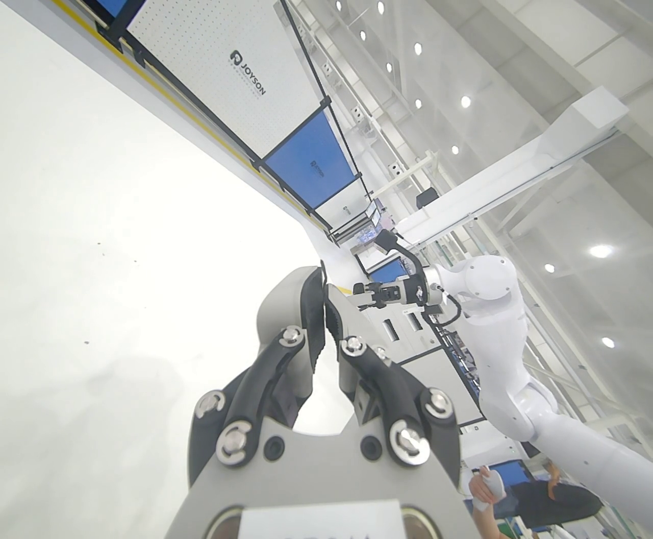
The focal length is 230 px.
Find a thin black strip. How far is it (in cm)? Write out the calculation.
Position in the image: (325, 101)
Edge pixels: (264, 161), (330, 98)
Apparent size = sqrt((330 - 264)^2 + (161 - 98)^2) = 91 px
Physical size ≈ 87.0 cm
Distance = focal length * physical size / apparent size = 230 * 87.0 / 91 = 219.9 cm
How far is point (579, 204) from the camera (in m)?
3.047
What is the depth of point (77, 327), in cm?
15.9
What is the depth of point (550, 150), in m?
2.562
